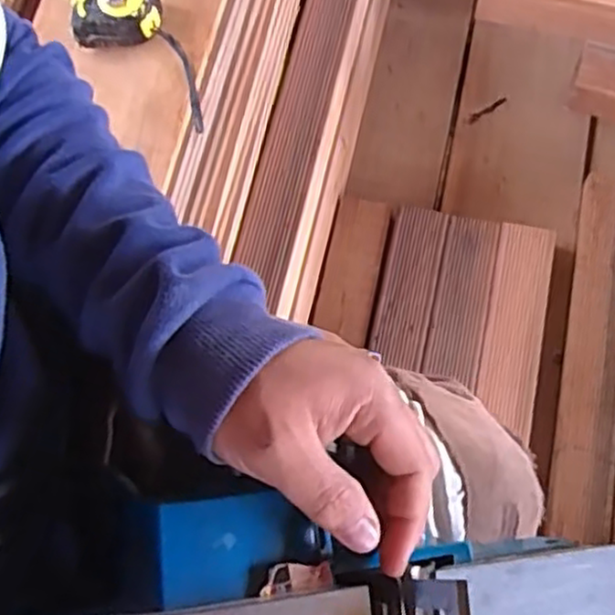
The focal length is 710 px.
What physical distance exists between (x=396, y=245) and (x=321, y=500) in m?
0.71

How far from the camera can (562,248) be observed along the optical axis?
0.95 metres

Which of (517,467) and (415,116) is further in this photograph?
(415,116)

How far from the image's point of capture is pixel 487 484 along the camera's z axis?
0.38 metres

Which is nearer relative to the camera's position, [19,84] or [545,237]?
[19,84]

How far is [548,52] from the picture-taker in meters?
1.04

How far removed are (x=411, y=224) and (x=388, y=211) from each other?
0.04 meters

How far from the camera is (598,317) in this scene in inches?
35.21

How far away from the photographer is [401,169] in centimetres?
99.2

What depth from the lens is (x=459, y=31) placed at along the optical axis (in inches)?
43.24

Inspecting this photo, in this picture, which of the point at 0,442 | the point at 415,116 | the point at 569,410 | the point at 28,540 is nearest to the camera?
the point at 0,442

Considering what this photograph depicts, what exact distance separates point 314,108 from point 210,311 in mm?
618

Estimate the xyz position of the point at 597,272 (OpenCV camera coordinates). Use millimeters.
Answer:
(378, -45, 912)

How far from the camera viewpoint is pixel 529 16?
2.917 feet

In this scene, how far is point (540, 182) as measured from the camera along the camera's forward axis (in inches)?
39.01

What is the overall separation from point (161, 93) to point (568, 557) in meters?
0.60

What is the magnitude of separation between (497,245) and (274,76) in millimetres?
357

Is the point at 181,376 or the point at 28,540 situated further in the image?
the point at 28,540

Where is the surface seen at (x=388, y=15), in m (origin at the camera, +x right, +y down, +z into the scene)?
(0.130, -0.463, 1.128)

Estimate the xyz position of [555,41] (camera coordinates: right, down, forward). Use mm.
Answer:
(364, -390, 1028)

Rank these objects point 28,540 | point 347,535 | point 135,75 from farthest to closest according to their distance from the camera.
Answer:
point 135,75 → point 28,540 → point 347,535

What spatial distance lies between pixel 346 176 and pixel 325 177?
7.3 centimetres

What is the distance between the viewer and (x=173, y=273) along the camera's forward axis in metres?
0.30
